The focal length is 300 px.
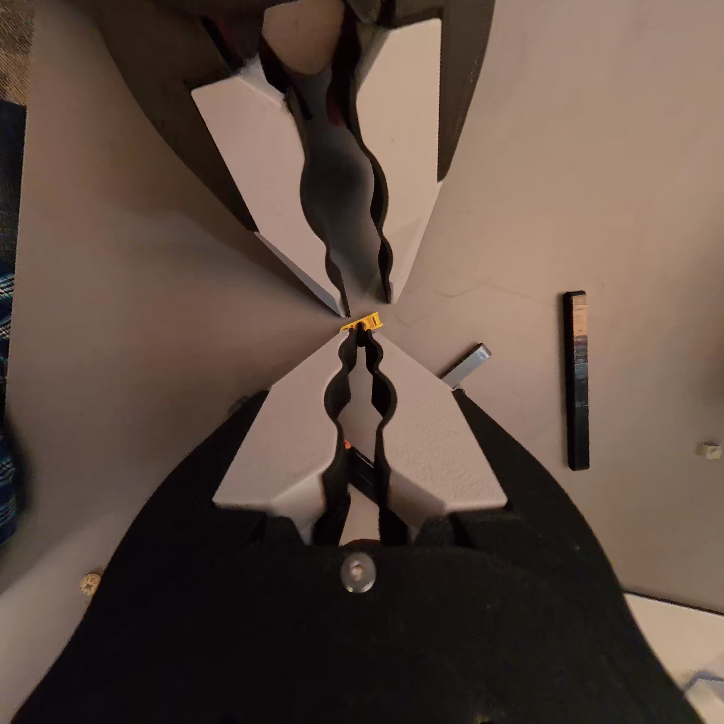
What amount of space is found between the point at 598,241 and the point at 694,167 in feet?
0.193

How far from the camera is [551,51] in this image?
150 millimetres

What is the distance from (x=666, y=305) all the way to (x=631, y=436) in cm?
7.7

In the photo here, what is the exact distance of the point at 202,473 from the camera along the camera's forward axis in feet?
0.227

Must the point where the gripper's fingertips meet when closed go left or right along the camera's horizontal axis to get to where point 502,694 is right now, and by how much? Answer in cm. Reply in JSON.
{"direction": "right", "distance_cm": 1.7}

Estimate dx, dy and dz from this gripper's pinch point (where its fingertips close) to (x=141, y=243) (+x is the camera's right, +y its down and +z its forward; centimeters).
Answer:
(-11.6, -4.7, 0.7)

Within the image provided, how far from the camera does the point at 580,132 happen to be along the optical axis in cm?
15.5

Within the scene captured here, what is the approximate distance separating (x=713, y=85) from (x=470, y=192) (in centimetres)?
13.0

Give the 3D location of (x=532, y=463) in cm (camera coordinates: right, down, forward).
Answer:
(4.1, 2.4, 7.2)

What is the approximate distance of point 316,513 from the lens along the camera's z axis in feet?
0.237

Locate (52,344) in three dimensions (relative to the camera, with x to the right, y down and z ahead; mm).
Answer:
(-169, -10, 165)

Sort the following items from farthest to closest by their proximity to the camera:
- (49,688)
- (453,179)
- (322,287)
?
(453,179)
(322,287)
(49,688)

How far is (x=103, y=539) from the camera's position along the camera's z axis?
183 mm

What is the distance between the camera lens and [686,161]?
15.8 centimetres

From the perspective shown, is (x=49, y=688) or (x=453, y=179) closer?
(x=49, y=688)

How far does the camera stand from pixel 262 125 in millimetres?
88

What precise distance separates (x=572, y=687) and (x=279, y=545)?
1.75 inches

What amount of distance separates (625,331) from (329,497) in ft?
0.628

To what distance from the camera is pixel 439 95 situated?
0.089m

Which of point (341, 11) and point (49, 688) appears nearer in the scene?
point (49, 688)

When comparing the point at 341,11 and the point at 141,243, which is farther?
the point at 141,243

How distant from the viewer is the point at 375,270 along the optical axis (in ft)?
0.537

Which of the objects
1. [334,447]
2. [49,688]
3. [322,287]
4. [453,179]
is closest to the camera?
[49,688]

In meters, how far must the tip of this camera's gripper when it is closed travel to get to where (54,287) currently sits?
0.165

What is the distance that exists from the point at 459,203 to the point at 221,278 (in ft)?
0.435

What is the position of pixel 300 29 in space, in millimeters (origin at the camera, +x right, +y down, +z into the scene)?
(-18, -98, 90)

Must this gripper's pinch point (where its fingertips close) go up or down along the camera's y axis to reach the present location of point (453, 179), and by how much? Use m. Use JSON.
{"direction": "up", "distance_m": 0.080}
